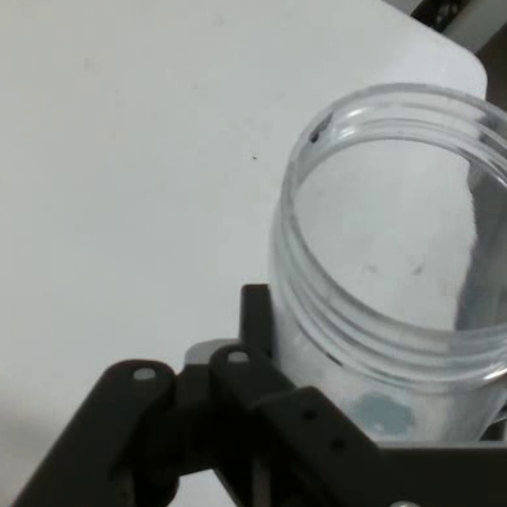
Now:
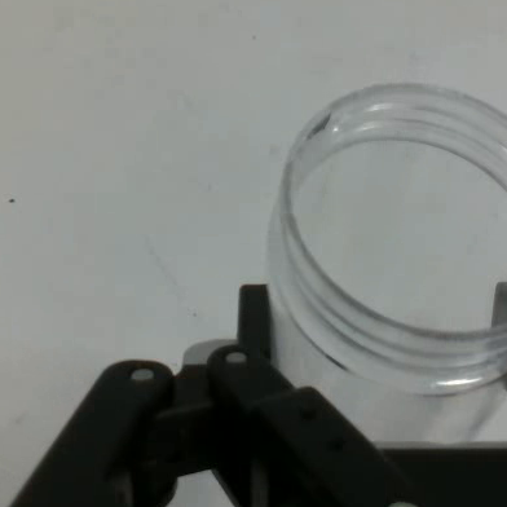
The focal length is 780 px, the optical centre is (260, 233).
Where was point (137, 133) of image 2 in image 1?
out of view
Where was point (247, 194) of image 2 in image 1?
[60, 98]
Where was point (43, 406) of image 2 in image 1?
out of view
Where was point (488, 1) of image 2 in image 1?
out of view
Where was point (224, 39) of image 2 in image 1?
out of view
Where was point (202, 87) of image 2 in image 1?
out of view
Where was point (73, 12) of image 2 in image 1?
out of view
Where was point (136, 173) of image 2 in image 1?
out of view
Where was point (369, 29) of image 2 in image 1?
out of view
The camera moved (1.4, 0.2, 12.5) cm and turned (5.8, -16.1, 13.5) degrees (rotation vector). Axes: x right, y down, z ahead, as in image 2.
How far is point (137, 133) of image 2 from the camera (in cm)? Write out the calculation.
In image 1: out of view, so can't triangulate
Estimated depth ≈ 49.4 cm
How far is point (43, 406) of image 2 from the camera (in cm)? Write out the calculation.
In image 1: out of view, so can't triangulate
Estimated depth ≈ 38.1 cm
